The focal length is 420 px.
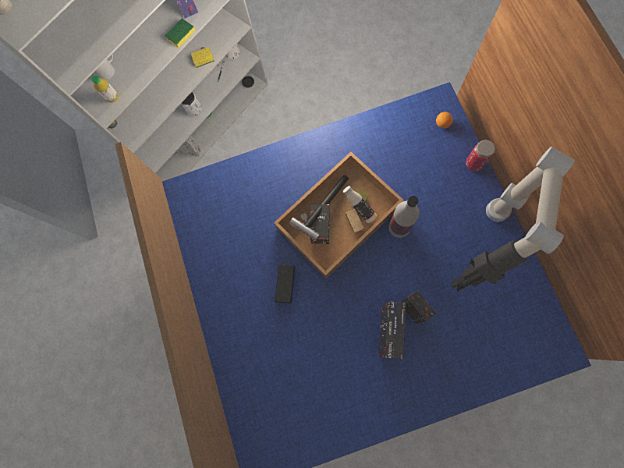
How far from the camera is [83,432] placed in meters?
2.234

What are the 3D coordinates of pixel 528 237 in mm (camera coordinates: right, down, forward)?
(559, 9, 1096)

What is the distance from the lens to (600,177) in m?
1.164

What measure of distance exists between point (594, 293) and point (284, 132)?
1.820m

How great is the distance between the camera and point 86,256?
247.4 cm

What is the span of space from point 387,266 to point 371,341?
264mm

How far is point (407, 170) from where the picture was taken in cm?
158.4

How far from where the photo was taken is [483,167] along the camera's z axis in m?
1.553

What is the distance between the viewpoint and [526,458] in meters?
2.072

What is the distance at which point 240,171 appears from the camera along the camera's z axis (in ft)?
5.337

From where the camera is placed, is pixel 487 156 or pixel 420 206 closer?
pixel 487 156

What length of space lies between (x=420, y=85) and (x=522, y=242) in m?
1.762

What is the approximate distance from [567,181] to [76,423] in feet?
8.274

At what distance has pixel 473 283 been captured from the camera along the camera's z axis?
1.237 meters

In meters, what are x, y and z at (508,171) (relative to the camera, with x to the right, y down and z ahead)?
(0.750, -0.240, 1.623)

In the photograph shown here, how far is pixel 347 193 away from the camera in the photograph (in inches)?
57.06

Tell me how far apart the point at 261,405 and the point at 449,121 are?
3.958 ft

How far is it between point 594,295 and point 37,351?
266.7 centimetres

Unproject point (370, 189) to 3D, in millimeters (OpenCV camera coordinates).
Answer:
(215, -166, 1572)
